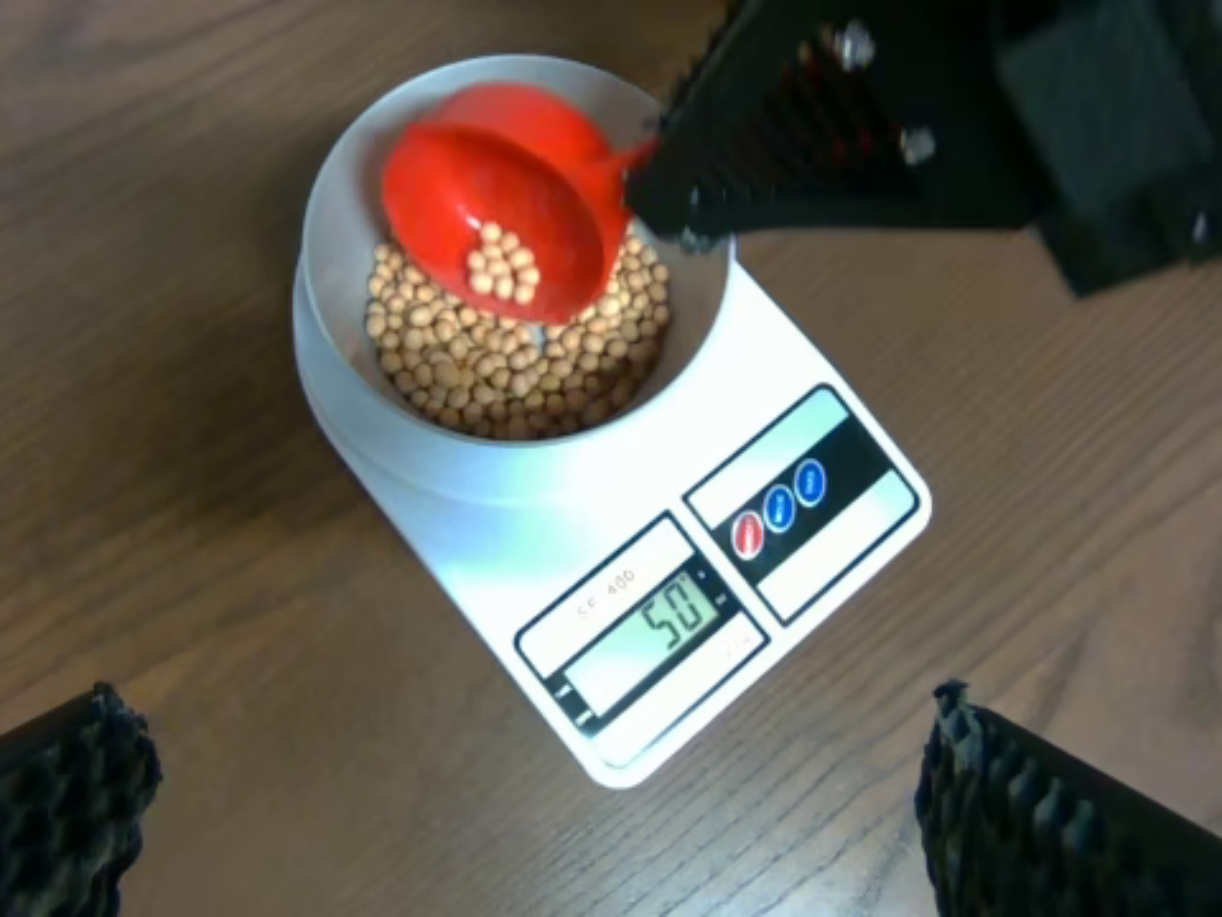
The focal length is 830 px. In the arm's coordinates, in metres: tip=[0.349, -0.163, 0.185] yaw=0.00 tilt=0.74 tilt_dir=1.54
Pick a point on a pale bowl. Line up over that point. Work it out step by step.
Pale bowl: pixel (334, 332)
Spot straight below the gripper: (522, 716)
Offset right in the picture ≈ -0.054 m
Offset up in the picture ≈ 0.102 m
Picture right, in the arm's axes = (cos(yaw), sin(yaw)) = (cos(0.00), sin(0.00)) = (1.000, 0.000)
Picture up, in the arm's axes = (-sin(yaw), cos(yaw)) = (0.000, 1.000)
Move = offset right * picture right + offset up * picture up = -0.054 * (1.000, 0.000) + 0.102 * (0.000, 1.000) = (-0.054, 0.102) m
Goal = tip + move = (0.349, -0.163) + (-0.054, 0.102) = (0.295, -0.061) m
Length of the move = sqrt((-0.054)^2 + 0.102^2) = 0.115 m
Already lined up (within 0.02 m)? 0.115 >= 0.02, so no
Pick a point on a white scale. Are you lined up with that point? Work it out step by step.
White scale: pixel (744, 599)
Spot straight below the gripper: (522, 716)
Offset right in the picture ≈ 0.073 m
Offset up in the picture ≈ 0.039 m
Picture right, in the arm's axes = (cos(yaw), sin(yaw)) = (cos(0.00), sin(0.00)) = (1.000, 0.000)
Picture up, in the arm's axes = (-sin(yaw), cos(yaw)) = (0.000, 1.000)
Move = offset right * picture right + offset up * picture up = 0.073 * (1.000, 0.000) + 0.039 * (0.000, 1.000) = (0.073, 0.039) m
Goal = tip + move = (0.349, -0.163) + (0.073, 0.039) = (0.422, -0.124) m
Length of the move = sqrt(0.073^2 + 0.039^2) = 0.083 m
Lined up (within 0.02 m)? 0.083 >= 0.02, so no
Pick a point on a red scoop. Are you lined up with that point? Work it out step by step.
Red scoop: pixel (497, 227)
Spot straight below the gripper: (522, 716)
Offset right in the picture ≈ -0.010 m
Offset up in the picture ≈ 0.129 m
Picture right, in the arm's axes = (cos(yaw), sin(yaw)) = (cos(0.00), sin(0.00)) = (1.000, 0.000)
Picture up, in the arm's axes = (-sin(yaw), cos(yaw)) = (0.000, 1.000)
Move = offset right * picture right + offset up * picture up = -0.010 * (1.000, 0.000) + 0.129 * (0.000, 1.000) = (-0.010, 0.129) m
Goal = tip + move = (0.349, -0.163) + (-0.010, 0.129) = (0.339, -0.034) m
Length of the move = sqrt((-0.010)^2 + 0.129^2) = 0.129 m
Lined up (within 0.02 m)? 0.129 >= 0.02, so no
